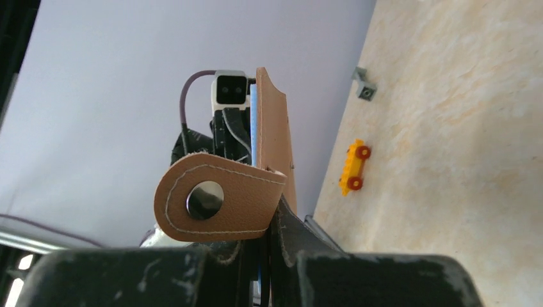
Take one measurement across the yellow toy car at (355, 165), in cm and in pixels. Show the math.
Physical span ~ 11.1 cm
Edge pixels: (348, 193), (362, 140)
Span in pixels = sqrt((362 - 348)**2 + (193 - 140)**2) = 55 px
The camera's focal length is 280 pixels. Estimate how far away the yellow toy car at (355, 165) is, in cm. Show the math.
Depth = focal length * physical span / span in pixels = 280 * 11.1 / 55 = 56.5 cm
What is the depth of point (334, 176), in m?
0.720
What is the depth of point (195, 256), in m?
0.034
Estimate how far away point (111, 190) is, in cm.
79.6
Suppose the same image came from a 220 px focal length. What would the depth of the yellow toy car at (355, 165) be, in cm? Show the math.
Depth = focal length * physical span / span in pixels = 220 * 11.1 / 55 = 44.4 cm
